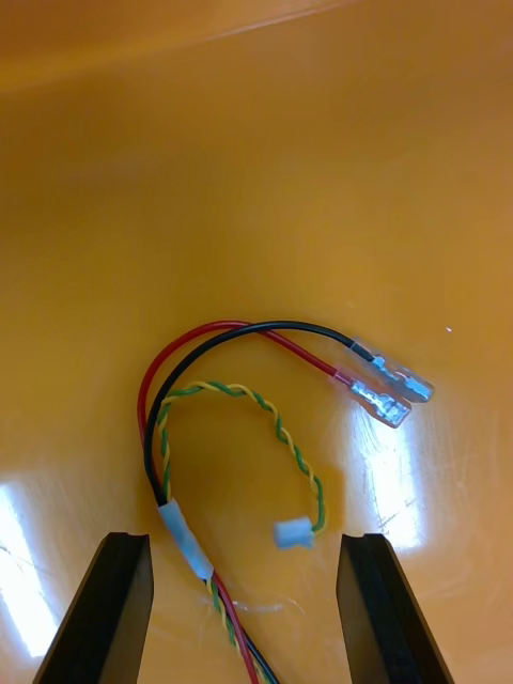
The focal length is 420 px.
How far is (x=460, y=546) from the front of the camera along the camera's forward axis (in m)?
0.120

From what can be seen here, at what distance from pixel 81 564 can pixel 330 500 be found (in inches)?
2.76

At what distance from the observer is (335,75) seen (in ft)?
0.300

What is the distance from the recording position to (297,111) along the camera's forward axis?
0.304 ft

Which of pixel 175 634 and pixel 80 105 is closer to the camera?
pixel 80 105

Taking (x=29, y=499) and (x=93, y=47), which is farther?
(x=29, y=499)

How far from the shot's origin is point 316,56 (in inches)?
3.56

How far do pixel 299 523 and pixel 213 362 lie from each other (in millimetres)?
51

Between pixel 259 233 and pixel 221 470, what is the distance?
61mm

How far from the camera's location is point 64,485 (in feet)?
0.356

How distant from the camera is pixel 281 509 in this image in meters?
0.114

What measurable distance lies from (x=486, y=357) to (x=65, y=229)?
108mm

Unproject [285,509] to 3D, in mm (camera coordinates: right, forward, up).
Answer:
(10, 114, -45)

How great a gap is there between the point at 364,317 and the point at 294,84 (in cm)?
5.5

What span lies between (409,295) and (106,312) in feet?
0.240

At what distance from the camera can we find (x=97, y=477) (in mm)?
109

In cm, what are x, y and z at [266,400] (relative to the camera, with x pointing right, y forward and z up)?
(0.5, 10.7, -1.5)

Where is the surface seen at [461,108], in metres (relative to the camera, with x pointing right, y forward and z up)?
(0.048, 0.094, 0.053)

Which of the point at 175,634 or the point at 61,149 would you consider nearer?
the point at 61,149

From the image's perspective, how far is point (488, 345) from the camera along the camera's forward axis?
0.351 feet

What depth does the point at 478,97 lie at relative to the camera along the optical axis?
0.094m
